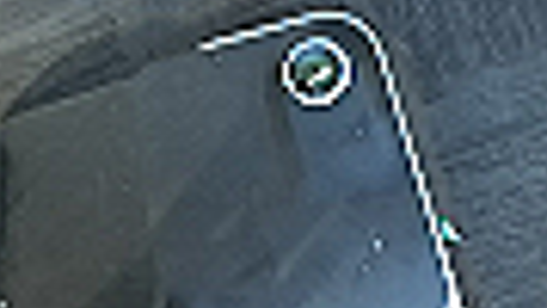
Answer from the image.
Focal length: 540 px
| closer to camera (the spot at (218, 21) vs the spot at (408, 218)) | the spot at (408, 218) |
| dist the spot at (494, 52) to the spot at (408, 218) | 36.3 centimetres |
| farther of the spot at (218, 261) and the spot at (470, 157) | the spot at (470, 157) |
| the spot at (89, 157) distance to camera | 54.1 centimetres |
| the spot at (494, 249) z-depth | 66.1 centimetres |
